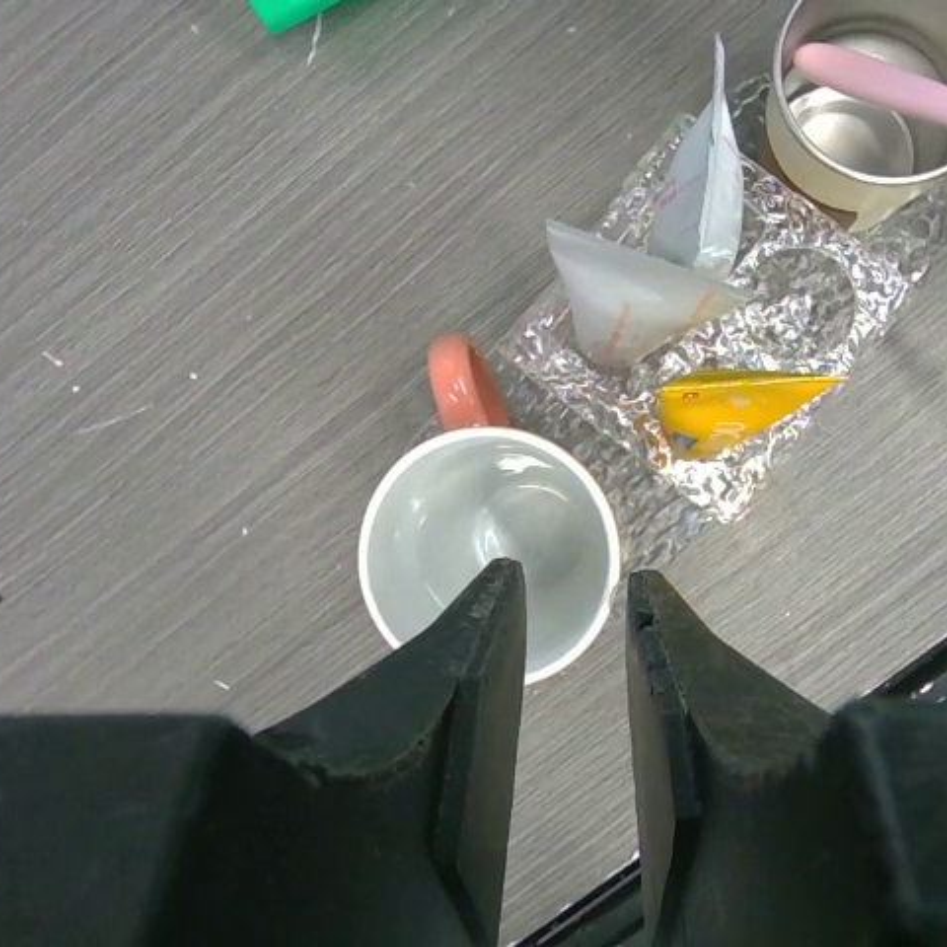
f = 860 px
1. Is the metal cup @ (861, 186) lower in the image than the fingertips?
No.
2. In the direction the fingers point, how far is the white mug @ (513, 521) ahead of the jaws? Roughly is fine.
Roughly 13 cm.
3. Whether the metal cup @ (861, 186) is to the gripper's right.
Yes.
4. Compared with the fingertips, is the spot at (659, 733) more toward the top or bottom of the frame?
Bottom.
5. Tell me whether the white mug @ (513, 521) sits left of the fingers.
Yes.
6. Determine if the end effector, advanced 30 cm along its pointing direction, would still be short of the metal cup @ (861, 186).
No.
